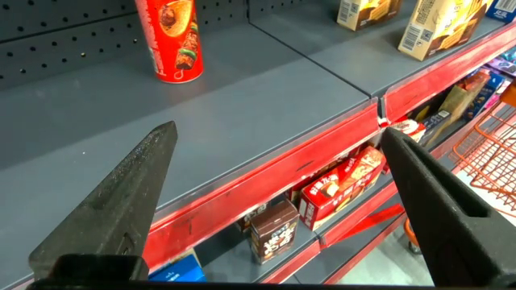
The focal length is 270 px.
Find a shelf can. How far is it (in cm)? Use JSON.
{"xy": [172, 40], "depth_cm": 30.6}
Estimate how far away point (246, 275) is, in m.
0.571
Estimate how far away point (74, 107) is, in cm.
32.3
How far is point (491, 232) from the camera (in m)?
0.073
